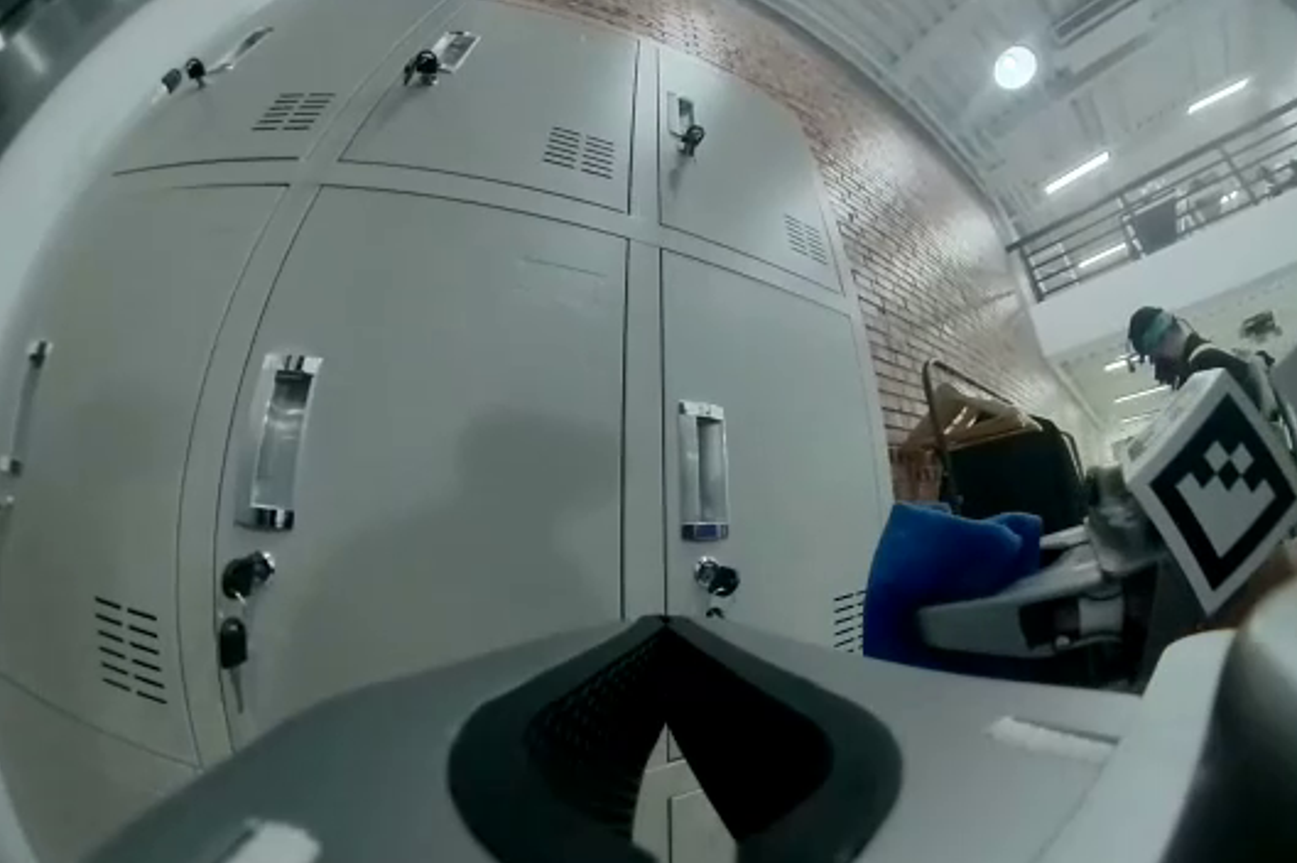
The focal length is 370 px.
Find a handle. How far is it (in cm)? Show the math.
Position in the image: (702, 422)
Edge pixels: (704, 403), (704, 540)
Apparent size = 540 - 403 = 137 px
Actual size ~ 10.8 cm
Depth = focal length * actual size / apparent size = 370 * 10.8 / 137 = 29.2 cm
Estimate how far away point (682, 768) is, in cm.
22.3
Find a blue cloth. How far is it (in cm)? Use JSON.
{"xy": [930, 557], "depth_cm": 15.5}
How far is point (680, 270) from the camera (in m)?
0.318
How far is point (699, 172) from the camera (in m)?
0.368
